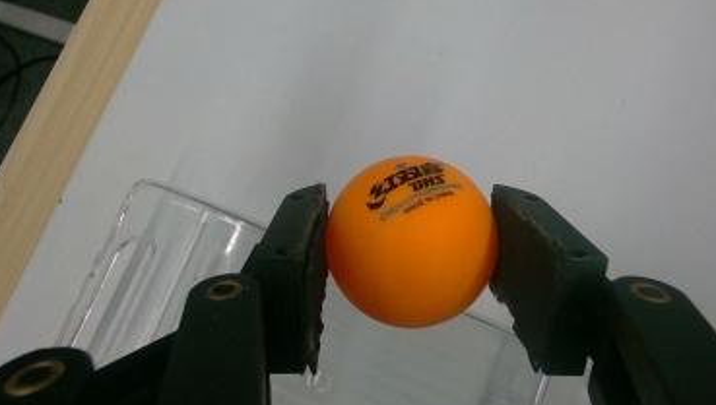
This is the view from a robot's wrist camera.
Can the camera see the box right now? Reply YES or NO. YES
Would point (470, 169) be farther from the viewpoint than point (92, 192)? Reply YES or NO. NO
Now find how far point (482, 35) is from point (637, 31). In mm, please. 104 mm
